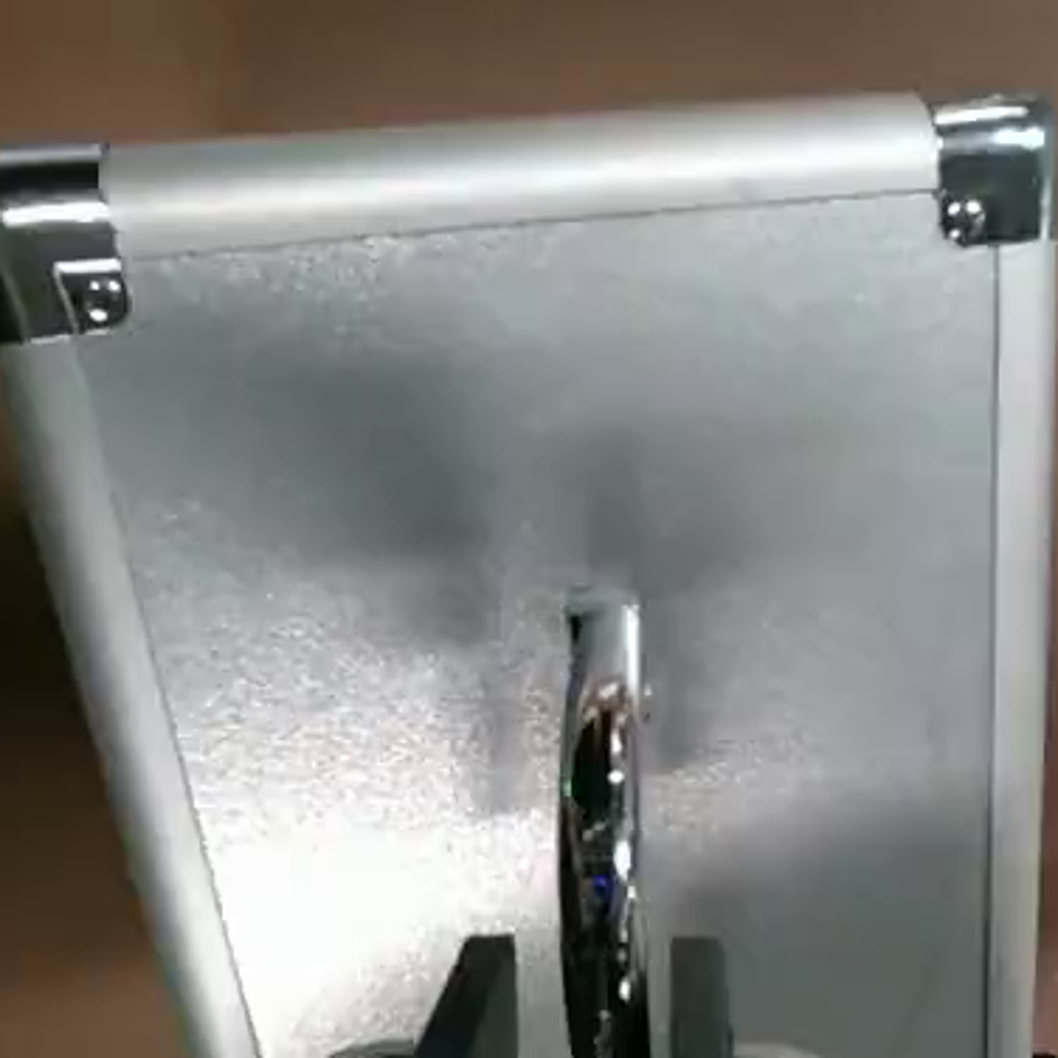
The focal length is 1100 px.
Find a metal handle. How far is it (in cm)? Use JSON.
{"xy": [603, 718], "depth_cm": 14.6}
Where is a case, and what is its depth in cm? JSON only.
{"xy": [358, 400], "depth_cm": 15.0}
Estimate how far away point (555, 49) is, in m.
0.282
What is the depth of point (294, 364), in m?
0.147
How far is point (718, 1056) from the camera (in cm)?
11.6
